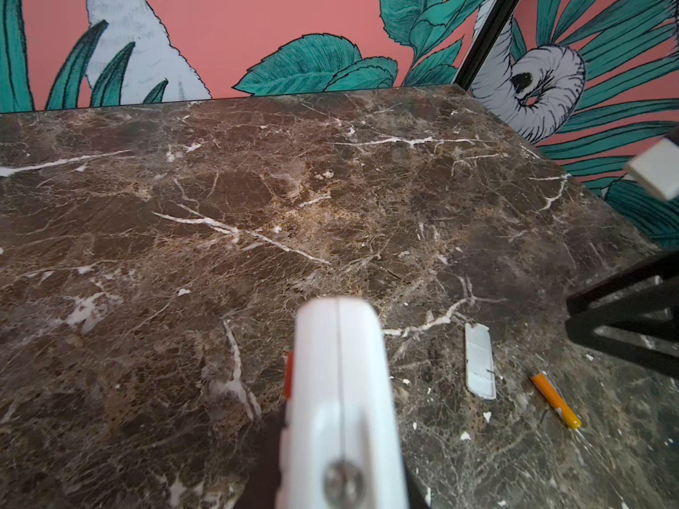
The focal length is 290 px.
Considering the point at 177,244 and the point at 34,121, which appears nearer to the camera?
the point at 177,244

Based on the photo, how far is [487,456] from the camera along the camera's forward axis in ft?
0.242

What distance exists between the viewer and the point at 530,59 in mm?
587

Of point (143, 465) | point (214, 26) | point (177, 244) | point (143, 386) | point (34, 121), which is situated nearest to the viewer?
point (143, 465)

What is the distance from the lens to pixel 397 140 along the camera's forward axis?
44.3cm

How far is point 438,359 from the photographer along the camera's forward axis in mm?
256

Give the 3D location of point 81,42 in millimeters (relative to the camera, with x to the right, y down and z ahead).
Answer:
(-285, -220, 297)

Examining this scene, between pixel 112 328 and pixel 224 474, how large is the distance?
0.401 feet

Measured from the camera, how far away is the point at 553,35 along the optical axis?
21.57 inches

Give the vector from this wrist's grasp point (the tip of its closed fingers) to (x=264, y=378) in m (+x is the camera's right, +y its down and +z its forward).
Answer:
(-0.051, 0.037, 0.113)

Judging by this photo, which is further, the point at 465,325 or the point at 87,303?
the point at 465,325

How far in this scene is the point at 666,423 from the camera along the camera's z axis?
28.2 centimetres

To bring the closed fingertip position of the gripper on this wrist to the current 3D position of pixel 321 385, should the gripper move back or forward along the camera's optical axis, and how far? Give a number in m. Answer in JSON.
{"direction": "back", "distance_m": 0.028}

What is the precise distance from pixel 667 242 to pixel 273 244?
26.38 inches

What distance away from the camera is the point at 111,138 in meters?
0.294

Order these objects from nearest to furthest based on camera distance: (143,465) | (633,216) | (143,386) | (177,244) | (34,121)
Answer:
1. (143,465)
2. (143,386)
3. (177,244)
4. (34,121)
5. (633,216)

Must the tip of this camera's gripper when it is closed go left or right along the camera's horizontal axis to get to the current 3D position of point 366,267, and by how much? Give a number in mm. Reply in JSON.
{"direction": "right", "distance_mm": 31}

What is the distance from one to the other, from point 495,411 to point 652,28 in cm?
61.4

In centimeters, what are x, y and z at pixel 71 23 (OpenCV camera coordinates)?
(-28.3, -22.8, 28.3)

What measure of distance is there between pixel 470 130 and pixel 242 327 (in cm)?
51.5

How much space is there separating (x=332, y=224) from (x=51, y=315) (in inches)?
9.34

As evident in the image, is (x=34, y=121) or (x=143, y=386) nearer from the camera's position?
(x=143, y=386)

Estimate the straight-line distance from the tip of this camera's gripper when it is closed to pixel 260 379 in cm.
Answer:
13.0

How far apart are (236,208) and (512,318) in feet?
0.997

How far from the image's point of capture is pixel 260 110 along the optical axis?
0.392m

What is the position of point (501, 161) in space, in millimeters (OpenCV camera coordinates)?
(275, -149, 492)

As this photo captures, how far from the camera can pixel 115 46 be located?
0.314 metres
